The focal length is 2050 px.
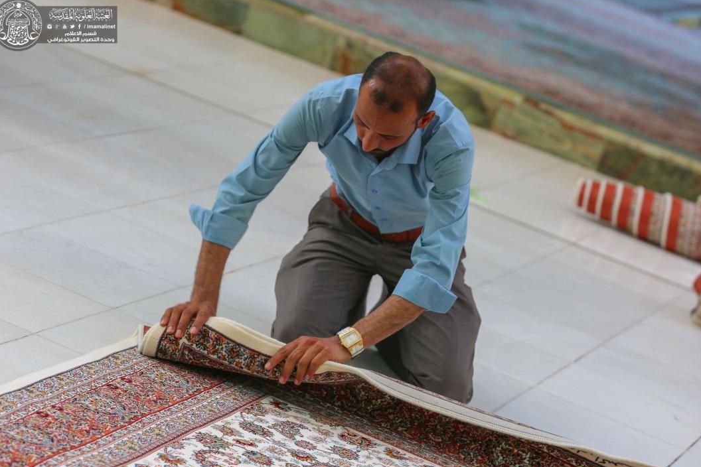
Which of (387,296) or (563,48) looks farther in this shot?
(563,48)

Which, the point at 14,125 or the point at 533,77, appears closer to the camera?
the point at 14,125

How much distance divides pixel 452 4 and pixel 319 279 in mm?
10073

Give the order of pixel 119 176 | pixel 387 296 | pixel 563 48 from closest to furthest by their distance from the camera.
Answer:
1. pixel 387 296
2. pixel 119 176
3. pixel 563 48

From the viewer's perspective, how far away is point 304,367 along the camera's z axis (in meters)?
4.56

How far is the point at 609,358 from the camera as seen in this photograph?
711cm

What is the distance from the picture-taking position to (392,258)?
227 inches

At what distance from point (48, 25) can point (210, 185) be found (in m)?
3.60

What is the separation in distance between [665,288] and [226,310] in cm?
337

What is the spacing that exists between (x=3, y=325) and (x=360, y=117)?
114 cm

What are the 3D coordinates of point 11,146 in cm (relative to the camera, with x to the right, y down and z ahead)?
(-128, -33, 772)

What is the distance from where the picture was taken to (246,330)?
4665 mm

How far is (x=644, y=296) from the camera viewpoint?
28.4 ft

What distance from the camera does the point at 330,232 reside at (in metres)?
5.94

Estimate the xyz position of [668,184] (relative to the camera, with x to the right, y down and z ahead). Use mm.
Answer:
(1940, -301, 12489)

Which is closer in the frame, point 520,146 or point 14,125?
point 14,125

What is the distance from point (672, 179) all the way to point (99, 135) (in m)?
4.86

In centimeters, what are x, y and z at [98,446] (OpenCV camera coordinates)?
(-48, 41, 391)

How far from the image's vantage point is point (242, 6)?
1417 cm

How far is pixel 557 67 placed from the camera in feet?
47.6

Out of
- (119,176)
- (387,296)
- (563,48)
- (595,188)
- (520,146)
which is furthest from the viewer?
(563,48)

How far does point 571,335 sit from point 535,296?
0.61 metres

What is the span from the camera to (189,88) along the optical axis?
36.0 ft
